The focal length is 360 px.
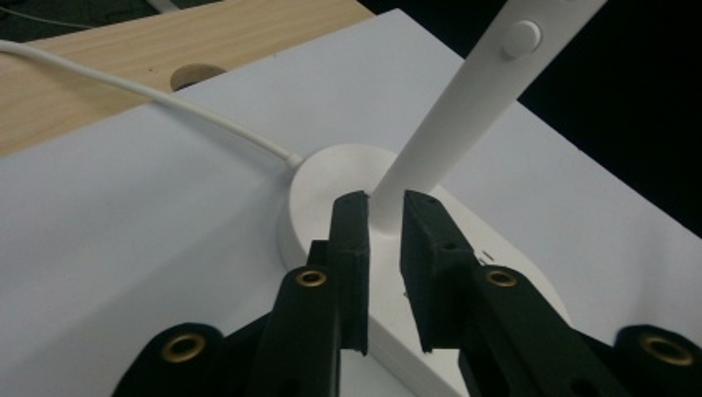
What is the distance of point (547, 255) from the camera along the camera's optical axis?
0.873ft

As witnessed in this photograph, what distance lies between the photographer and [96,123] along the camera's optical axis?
0.199 m

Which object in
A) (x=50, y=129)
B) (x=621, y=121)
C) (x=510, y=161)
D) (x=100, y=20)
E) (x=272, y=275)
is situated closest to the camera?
(x=272, y=275)

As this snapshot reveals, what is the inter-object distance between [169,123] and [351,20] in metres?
0.263

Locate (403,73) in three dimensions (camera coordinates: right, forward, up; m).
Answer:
(0.049, 0.336, 0.117)

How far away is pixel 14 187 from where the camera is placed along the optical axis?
0.166 meters

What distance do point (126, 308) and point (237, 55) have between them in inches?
8.97

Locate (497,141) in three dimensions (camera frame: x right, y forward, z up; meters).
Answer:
(0.133, 0.327, 0.052)

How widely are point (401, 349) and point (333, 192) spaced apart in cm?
8.3

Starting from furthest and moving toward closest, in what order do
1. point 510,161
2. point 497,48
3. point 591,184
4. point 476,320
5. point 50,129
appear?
1. point 591,184
2. point 510,161
3. point 50,129
4. point 497,48
5. point 476,320

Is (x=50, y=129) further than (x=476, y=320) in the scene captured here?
Yes

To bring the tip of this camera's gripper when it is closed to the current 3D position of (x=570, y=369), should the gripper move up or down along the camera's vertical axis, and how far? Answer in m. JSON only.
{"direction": "down", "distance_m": 0.016}

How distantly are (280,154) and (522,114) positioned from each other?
27.7 cm

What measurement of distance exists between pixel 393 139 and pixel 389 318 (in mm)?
155

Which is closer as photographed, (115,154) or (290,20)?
(115,154)

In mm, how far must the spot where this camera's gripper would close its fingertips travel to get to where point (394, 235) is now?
75

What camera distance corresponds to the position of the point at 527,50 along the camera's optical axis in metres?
0.103

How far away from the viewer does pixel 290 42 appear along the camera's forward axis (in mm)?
340

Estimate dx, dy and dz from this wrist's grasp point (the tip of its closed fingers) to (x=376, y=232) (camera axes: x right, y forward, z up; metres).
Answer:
(0.003, 0.071, -0.010)

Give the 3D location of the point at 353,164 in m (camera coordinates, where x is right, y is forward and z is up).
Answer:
(0.001, 0.206, 0.020)

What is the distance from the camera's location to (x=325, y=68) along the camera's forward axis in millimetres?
300

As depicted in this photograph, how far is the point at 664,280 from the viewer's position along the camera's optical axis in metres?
0.299

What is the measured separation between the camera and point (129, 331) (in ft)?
0.493

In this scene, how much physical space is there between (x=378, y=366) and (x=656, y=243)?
30.6 centimetres

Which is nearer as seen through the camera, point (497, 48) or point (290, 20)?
point (497, 48)

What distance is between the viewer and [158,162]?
0.198 meters

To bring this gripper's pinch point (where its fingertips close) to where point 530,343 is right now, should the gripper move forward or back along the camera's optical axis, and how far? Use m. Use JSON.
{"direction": "back", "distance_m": 0.059}
